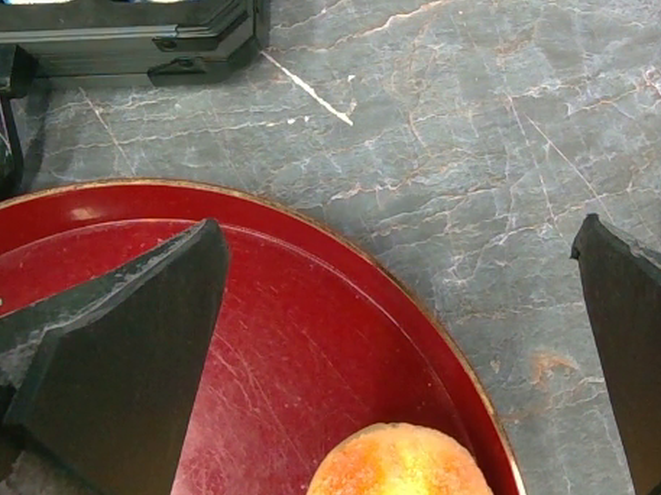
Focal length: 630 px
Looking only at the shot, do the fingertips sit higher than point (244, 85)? No.
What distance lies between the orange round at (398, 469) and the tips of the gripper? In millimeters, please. 100 millimeters.
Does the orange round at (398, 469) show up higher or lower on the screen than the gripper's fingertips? Lower.
